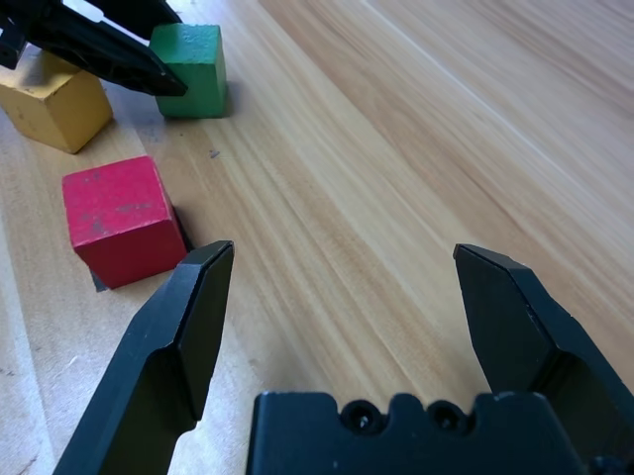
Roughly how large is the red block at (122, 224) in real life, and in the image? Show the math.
True size ~ 5.4 cm
Edge pixels: (104, 165), (139, 279)
Apparent size = sqrt((139 - 104)**2 + (279 - 165)**2) = 119 px
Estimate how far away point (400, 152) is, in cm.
24.5
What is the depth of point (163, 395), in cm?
8.1
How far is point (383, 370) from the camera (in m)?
0.170
